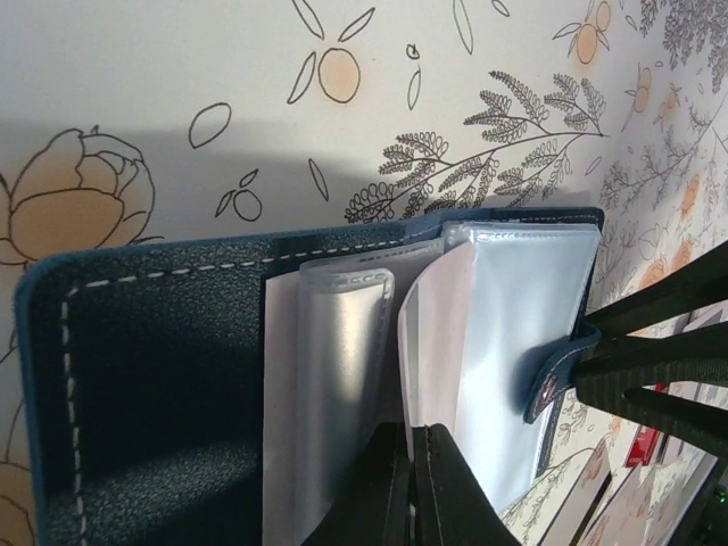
- How far off is the surface at (356, 436) from whoever took this picture, in m? Reply in plain English.
- The camera sees the surface at (356, 436) at a depth of 0.096 m.
- How far is the surface at (567, 165) from where the picture was taken, in m? Reply in plain English.
- The surface at (567, 165) lies at roughly 0.145 m from the camera.
- The surface at (187, 447) and the surface at (603, 503): how much farther off is the second one, in m? Reply in plain English.
- Along the optical axis, the surface at (603, 503) is offset behind the surface at (187, 447) by 0.185 m.
- Looking at this photo, is the surface at (561, 391) or the surface at (52, 134) farther from where the picture was taken? Reply in plain English.
- Between the surface at (561, 391) and the surface at (52, 134), the more distant from the lens is the surface at (561, 391).
